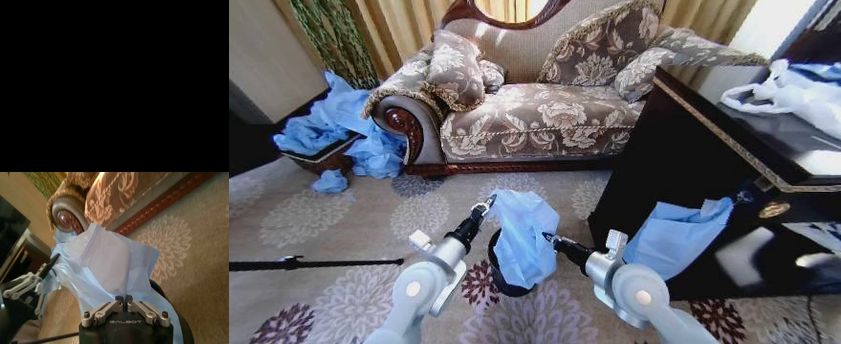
> Quick one: depth of point (195, 233)?
A) 119.8 cm
B) 66.5 cm
B
> Distance of point (140, 188) relative to point (195, 233)?
A) 37.3 cm
B) 77.4 cm
C) 160.5 cm
A
> For this image, determine the depth of point (145, 204).
A) 54.8 cm
B) 81.4 cm
B
> which of point (133, 203) and point (42, 334) does the camera see from farther away
A) point (42, 334)
B) point (133, 203)
A
